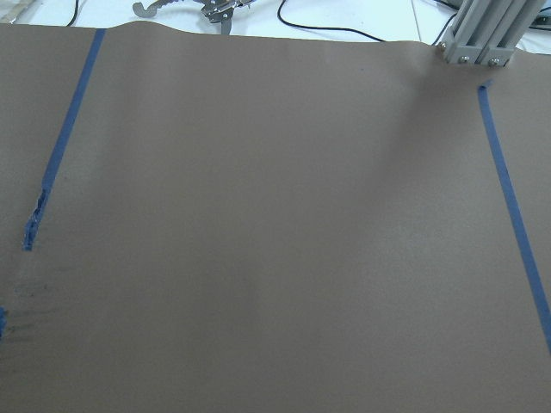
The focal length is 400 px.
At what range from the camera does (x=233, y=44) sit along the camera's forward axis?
0.426 m

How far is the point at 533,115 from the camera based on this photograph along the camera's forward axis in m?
0.399

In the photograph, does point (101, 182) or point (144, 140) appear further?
point (144, 140)

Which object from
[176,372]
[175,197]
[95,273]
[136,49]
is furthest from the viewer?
[136,49]

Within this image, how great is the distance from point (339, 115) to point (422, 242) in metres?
0.144

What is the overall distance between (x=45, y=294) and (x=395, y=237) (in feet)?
0.892

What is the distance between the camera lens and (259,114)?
15.08 inches

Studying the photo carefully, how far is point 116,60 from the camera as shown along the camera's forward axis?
0.407m

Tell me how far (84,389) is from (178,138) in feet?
0.700

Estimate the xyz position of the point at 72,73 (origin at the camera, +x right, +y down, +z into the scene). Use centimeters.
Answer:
(-20.1, -13.4, 39.6)

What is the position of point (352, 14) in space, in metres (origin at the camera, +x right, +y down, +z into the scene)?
(0.120, -0.304, 0.625)

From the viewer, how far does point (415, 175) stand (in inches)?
14.10

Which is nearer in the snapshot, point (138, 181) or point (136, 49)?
point (138, 181)

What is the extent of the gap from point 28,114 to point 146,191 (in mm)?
145

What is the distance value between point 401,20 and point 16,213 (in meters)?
0.586

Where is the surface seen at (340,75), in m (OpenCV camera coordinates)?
(0.067, -0.138, 0.413)

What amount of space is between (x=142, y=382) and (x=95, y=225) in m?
0.127

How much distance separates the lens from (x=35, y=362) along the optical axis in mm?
270

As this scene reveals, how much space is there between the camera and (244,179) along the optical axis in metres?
0.348

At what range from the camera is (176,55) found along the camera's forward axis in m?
0.414

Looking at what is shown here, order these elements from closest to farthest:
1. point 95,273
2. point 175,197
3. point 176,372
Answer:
point 176,372, point 95,273, point 175,197

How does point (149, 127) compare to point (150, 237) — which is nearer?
point (150, 237)

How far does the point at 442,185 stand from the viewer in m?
0.354
